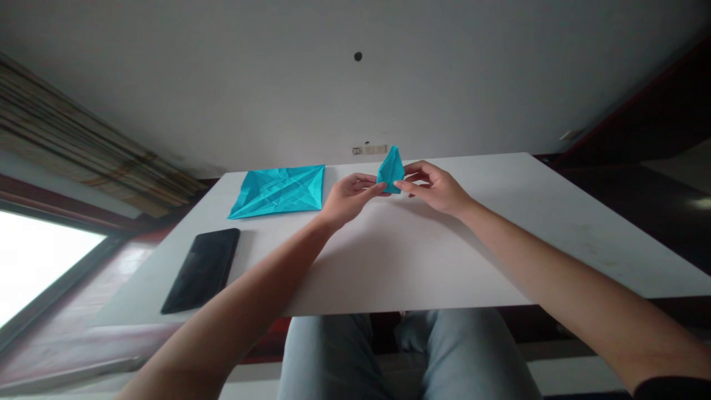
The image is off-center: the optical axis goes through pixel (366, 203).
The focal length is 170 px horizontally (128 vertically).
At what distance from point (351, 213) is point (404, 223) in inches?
4.69

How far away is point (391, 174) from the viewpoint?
28.6 centimetres

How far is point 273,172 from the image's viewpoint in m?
0.48

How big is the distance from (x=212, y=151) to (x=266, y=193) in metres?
1.32

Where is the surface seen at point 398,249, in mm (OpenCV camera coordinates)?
(56, 106, 298)

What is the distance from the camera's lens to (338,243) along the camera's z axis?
0.31 meters

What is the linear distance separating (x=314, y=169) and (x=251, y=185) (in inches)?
6.70

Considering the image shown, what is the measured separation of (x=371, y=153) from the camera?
49.72 inches

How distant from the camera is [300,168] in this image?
1.596ft

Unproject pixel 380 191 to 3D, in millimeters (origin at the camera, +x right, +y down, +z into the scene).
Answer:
(24, -27, 297)

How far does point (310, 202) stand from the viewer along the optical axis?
0.40 meters

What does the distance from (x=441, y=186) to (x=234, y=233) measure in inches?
15.82

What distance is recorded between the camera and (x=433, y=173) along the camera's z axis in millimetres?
274

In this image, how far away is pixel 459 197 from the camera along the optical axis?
0.870 feet

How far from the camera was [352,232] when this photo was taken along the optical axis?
0.33 meters

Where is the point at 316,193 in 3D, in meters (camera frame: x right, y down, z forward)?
(-0.122, -0.031, 0.414)

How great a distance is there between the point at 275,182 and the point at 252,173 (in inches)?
3.07
